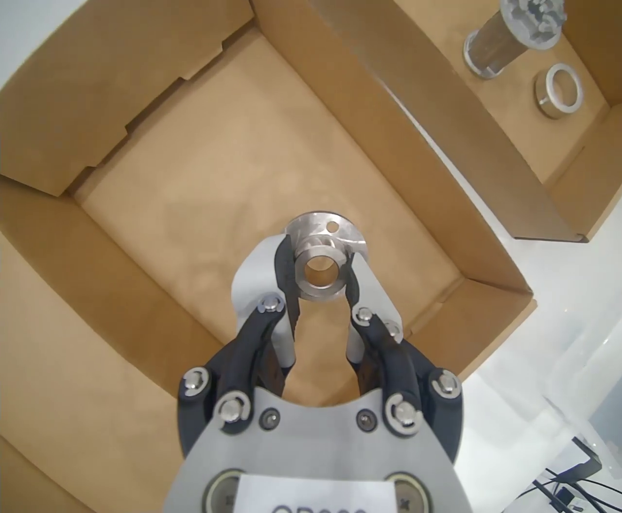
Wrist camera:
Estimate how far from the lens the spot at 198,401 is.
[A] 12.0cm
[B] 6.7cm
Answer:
B
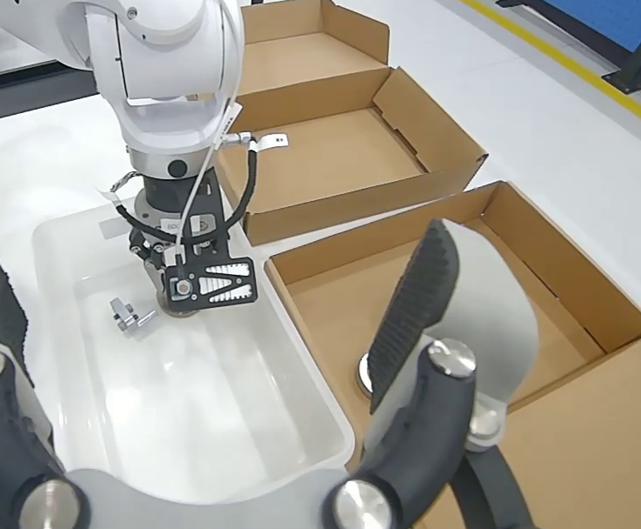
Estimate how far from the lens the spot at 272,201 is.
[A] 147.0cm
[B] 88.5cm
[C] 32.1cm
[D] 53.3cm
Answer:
D
